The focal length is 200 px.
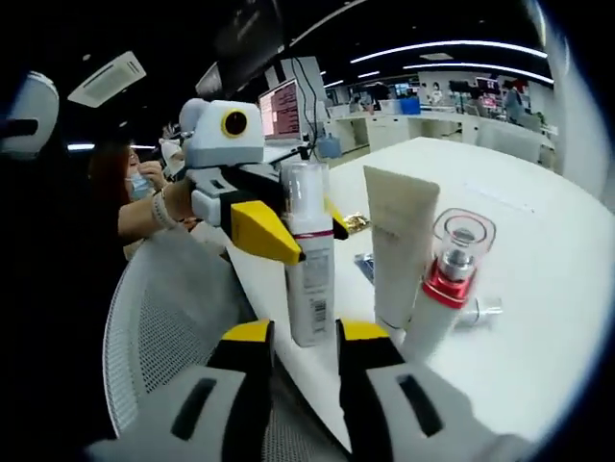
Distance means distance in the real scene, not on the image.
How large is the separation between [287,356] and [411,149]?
0.915m

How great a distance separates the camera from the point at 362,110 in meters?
3.308

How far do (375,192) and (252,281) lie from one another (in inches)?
11.03

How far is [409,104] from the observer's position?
2.137 meters

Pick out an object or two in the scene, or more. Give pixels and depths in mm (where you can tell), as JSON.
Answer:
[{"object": "cream tube", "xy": [402, 245], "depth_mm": 127}, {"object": "white table", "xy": [538, 289]}, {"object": "pump bottle", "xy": [310, 261], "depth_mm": 113}, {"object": "red-collared bottle", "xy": [444, 279], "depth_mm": 101}]

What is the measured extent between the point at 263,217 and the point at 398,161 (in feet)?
2.354

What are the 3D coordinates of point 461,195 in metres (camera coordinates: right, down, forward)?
(0.386, -0.085, 0.384)

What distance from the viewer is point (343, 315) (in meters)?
0.244

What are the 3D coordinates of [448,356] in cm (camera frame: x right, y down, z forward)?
(15.8, 13.9, 14.8)

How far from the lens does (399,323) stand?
0.572ft

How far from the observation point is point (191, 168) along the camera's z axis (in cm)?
15.7

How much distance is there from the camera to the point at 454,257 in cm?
9.2

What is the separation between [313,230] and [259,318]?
220 mm

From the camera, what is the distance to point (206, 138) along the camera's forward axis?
0.489 ft

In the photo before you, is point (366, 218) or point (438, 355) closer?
point (438, 355)

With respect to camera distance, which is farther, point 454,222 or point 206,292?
point 206,292

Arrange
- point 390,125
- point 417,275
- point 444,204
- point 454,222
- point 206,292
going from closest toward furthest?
1. point 454,222
2. point 417,275
3. point 206,292
4. point 444,204
5. point 390,125

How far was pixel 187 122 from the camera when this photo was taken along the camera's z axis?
152 millimetres
